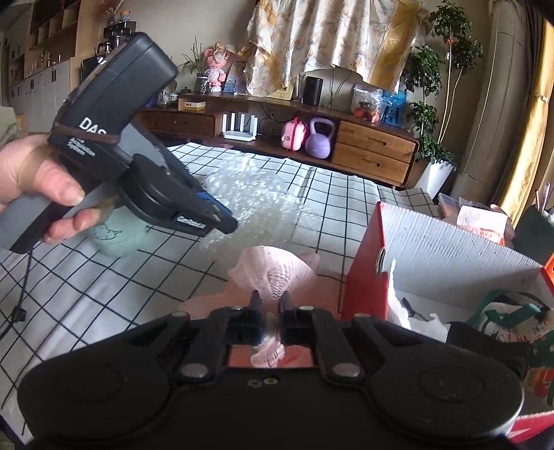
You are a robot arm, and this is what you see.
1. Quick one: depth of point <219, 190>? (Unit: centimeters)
44.2 cm
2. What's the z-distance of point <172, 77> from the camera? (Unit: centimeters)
10.4 cm
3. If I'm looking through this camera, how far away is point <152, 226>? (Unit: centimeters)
33.4 cm
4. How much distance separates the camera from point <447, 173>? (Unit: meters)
1.390 m
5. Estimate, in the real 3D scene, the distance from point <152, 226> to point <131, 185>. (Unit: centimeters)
21.9 cm
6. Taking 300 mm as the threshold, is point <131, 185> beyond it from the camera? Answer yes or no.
No
